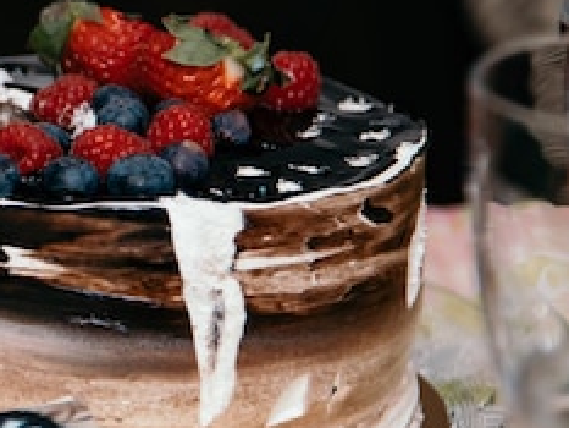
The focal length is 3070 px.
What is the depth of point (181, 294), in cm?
96.9
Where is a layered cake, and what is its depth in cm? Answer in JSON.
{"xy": [137, 253], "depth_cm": 96.5}
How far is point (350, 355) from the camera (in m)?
1.002
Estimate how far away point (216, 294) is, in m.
0.973
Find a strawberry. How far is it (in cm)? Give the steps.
Position in the image: (206, 62)
Opposite edges: (142, 57), (272, 72)
Apparent size = sqrt((272 - 142)^2 + (72 - 57)^2) = 131 px
Physical size ≈ 4.5 cm
Depth = focal length * physical size / apparent size = 3070 * 4.5 / 131 = 105.5 cm
